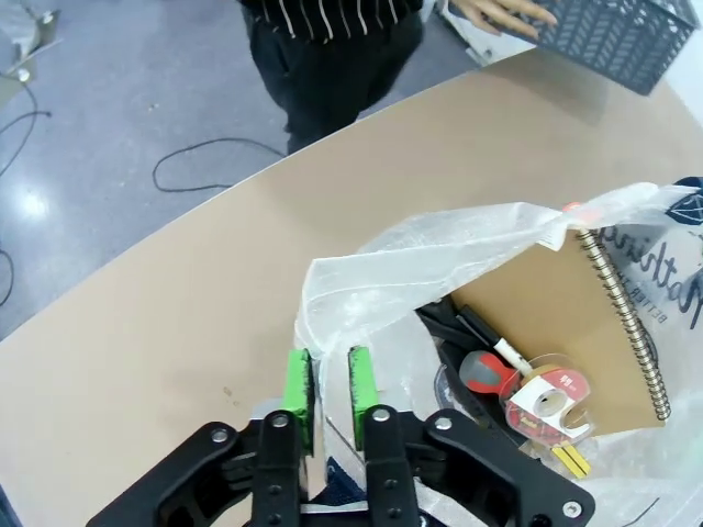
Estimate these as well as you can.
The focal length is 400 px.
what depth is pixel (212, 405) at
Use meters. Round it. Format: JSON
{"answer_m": 0.32}
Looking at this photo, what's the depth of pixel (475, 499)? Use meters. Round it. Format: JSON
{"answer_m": 0.09}
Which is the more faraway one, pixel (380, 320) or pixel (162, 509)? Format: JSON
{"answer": "pixel (380, 320)"}
